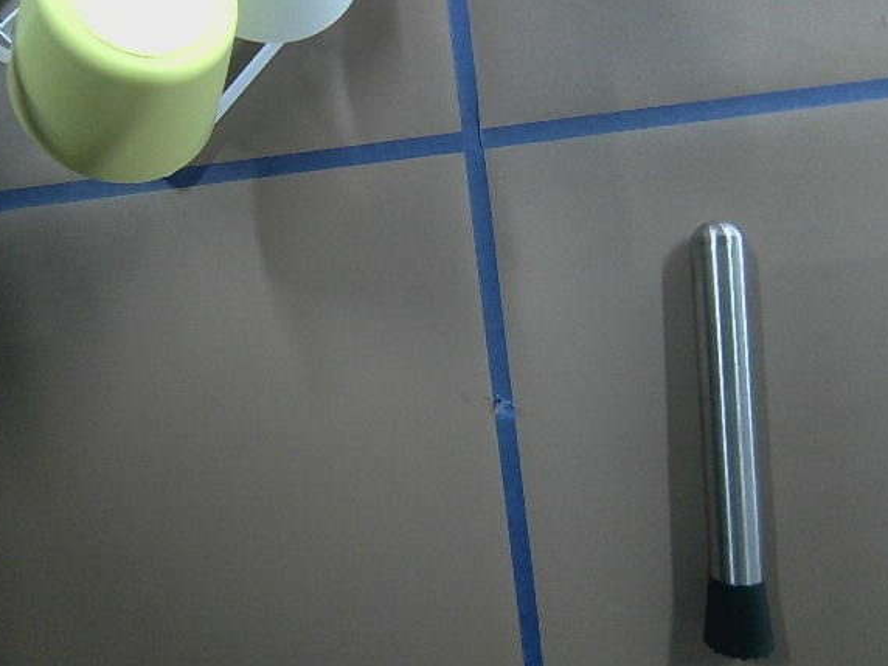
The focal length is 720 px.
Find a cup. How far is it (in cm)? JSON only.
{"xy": [128, 16], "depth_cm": 20.1}
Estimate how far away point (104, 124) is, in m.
0.228
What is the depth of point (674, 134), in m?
0.353
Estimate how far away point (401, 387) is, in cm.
36.4
